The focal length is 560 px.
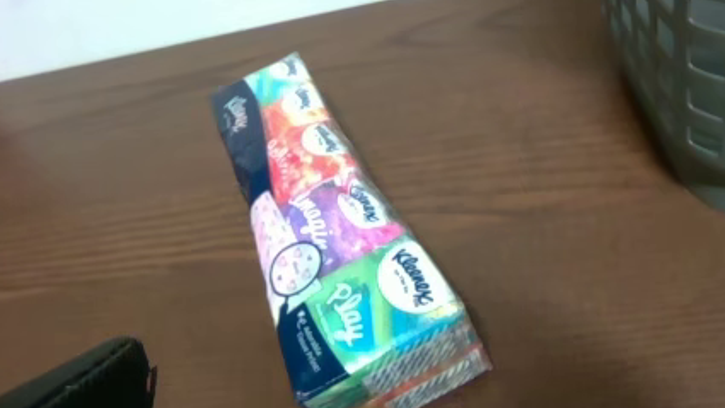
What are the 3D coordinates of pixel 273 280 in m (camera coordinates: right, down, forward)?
(-0.039, 0.034, 0.253)

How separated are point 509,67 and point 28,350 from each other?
378 mm

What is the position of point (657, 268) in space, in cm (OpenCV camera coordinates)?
(14.8, 3.3, 26.6)

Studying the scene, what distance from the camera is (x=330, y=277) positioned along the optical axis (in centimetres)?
24.3

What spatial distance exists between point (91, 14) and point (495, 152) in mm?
500

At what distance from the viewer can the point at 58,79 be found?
64.8 cm

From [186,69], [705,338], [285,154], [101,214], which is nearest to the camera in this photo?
[705,338]

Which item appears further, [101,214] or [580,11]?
[580,11]

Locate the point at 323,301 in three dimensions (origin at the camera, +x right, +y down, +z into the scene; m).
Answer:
(-0.016, 0.040, 0.236)

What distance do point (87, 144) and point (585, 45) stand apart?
43.9 cm

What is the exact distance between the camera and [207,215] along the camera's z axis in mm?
393

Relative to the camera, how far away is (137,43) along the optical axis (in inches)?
25.46

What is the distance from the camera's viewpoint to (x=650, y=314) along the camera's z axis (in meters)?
0.249

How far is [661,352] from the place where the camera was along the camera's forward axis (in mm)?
236

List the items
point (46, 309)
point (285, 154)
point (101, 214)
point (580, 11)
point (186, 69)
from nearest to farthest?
point (285, 154), point (46, 309), point (101, 214), point (580, 11), point (186, 69)

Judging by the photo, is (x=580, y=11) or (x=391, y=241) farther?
(x=580, y=11)

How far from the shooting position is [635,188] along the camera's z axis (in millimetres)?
307

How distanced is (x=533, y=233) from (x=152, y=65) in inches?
18.66

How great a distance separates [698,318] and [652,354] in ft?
0.098

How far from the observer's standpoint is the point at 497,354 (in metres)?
0.258

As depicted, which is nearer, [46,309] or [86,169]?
[46,309]

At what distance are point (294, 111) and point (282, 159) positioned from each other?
0.047 meters

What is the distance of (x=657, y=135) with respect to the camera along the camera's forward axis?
0.332 metres
